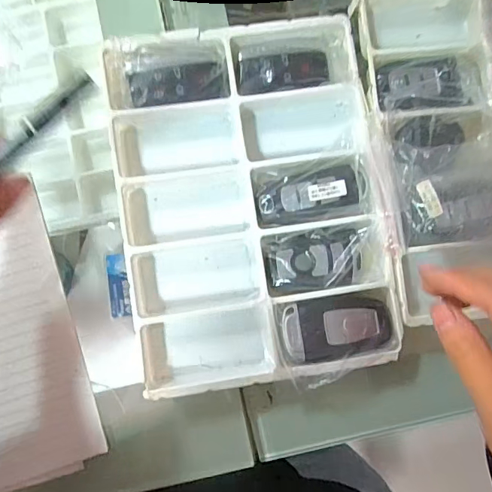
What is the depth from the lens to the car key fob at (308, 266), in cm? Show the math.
Edges: (262, 251), (366, 233)
Actual size parallel to the image plane ≈ 7.3 cm
Apparent size = sqrt((366 - 262)^2 + (251 - 233)^2) = 106 px
Focal length ≈ 440 px
Depth = focal length * actual size / apparent size = 440 * 7.3 / 106 = 30.3 cm
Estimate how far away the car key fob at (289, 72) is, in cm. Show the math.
Edges: (237, 77), (328, 66)
Actual size parallel to the image plane ≈ 6.4 cm
Apparent size = sqrt((328 - 237)^2 + (77 - 66)^2) = 92 px
Depth = focal length * actual size / apparent size = 440 * 6.4 / 92 = 30.6 cm
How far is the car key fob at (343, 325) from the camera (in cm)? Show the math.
Edges: (281, 336), (391, 321)
Actual size parallel to the image plane ≈ 7.4 cm
Apparent size = sqrt((391 - 281)^2 + (336 - 321)^2) = 111 px
Depth = focal length * actual size / apparent size = 440 * 7.4 / 111 = 29.3 cm
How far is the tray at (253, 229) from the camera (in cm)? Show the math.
Edges: (228, 26), (274, 380)
Actual size parallel to the image plane ≈ 25.0 cm
Apparent size = sqrt((274 - 228)^2 + (380 - 26)^2) = 357 px
Depth = focal length * actual size / apparent size = 440 * 25.0 / 357 = 30.8 cm
